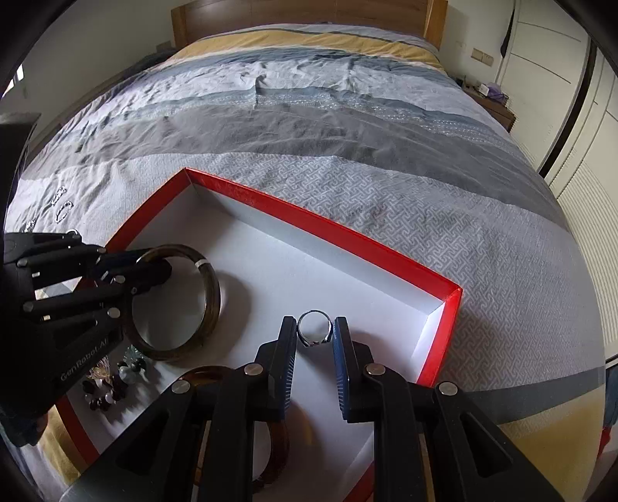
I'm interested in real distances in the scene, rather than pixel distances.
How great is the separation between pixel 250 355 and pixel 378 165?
0.187 meters

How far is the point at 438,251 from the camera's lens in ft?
0.496

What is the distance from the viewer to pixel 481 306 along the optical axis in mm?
129

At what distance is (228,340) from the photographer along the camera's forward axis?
0.124 meters

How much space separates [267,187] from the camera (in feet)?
0.603

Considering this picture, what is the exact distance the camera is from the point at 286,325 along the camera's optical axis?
0.109m

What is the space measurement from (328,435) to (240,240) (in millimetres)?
131

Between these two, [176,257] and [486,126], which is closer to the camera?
[176,257]

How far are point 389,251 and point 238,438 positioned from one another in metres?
0.098

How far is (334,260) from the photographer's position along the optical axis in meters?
0.139

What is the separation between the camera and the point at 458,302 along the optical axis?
0.308 feet

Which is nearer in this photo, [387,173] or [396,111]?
[387,173]

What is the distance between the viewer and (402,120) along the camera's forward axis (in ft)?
0.914

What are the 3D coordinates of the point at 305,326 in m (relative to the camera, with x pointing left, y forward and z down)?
(0.005, 0.128, 0.035)

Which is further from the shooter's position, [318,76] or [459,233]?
[318,76]

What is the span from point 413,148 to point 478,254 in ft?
0.468

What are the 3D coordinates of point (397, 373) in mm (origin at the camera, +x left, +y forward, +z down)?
(-29, 73, 38)
